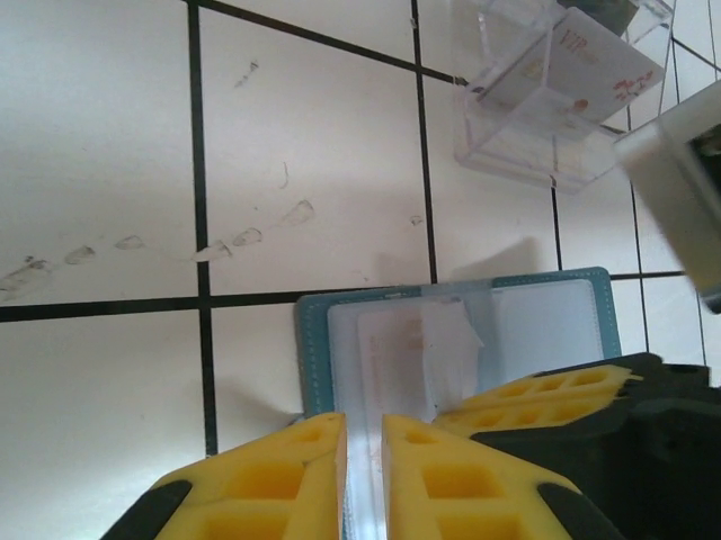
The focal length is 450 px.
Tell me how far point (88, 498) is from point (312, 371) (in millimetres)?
72

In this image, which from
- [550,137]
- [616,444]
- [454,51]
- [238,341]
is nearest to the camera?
[616,444]

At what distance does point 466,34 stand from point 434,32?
24 mm

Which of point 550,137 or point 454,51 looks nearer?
point 454,51

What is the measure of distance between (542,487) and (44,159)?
0.455 feet

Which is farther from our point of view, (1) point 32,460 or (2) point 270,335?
(2) point 270,335

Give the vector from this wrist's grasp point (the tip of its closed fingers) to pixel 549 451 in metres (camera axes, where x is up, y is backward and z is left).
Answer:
(-0.006, -0.005, -0.041)

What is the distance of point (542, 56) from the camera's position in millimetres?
196

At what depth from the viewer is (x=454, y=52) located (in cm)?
21.7

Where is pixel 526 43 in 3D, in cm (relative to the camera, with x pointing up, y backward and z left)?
(9.8, -18.8, -7.2)

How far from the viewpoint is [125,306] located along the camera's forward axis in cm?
12.8

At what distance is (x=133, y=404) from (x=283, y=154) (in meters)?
0.10

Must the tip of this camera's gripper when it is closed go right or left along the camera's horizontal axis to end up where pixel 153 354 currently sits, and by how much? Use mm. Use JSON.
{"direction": "left", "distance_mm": 62}

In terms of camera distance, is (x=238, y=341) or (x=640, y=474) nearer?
(x=640, y=474)

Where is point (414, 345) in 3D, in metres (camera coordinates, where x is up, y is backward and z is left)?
(-0.030, -0.179, -0.022)

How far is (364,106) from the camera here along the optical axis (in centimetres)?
18.3

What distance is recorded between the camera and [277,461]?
0.230 feet

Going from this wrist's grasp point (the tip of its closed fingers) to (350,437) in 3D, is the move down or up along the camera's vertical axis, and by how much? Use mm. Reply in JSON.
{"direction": "down", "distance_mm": 25}

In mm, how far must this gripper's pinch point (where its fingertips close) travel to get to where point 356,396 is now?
70

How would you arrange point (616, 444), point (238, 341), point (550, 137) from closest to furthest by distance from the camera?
point (616, 444) < point (238, 341) < point (550, 137)

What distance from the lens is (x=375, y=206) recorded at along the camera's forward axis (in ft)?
0.60

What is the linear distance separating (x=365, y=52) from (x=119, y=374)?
0.500ft

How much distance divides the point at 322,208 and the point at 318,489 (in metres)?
0.12

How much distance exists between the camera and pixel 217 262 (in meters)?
0.14

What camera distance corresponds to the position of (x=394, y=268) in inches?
7.29

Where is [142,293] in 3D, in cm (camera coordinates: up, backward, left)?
(-0.6, -13.1, 6.4)

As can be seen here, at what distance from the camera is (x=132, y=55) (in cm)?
13.4
